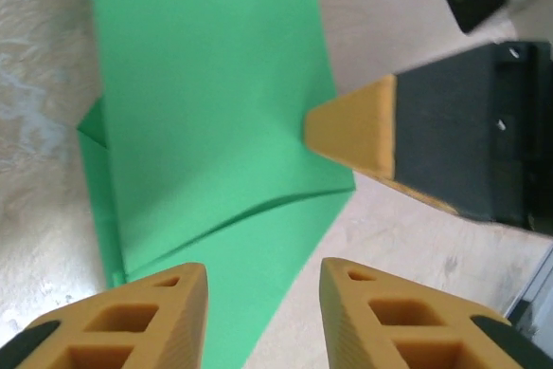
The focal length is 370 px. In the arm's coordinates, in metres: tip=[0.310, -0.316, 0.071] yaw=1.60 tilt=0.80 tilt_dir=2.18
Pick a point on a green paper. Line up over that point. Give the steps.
Green paper: at (205, 96)
Going straight down, the gripper lands at: (179, 236)
Gap right in the image ≈ 0.010 m
Gap up in the image ≈ 0.049 m
Image right, in the arm's axes = (cos(yaw), sin(yaw)) = (cos(1.60), sin(1.60)) = (-0.029, 1.000)
Image up, in the arm's axes = (-sin(yaw), cos(yaw)) = (-1.000, -0.029)
Move = gap right · image right + gap up · image up = 0.010 · (-0.029, 1.000) + 0.049 · (-1.000, -0.029) = (-0.049, 0.009) m
New position = tip + move = (0.310, -0.316) + (-0.049, 0.009) = (0.261, -0.307) m
Length of the move = √((-0.049)² + 0.009²) = 0.050 m
Lined up before the move (within 0.02 m)? 0.050 ≥ 0.02, so no
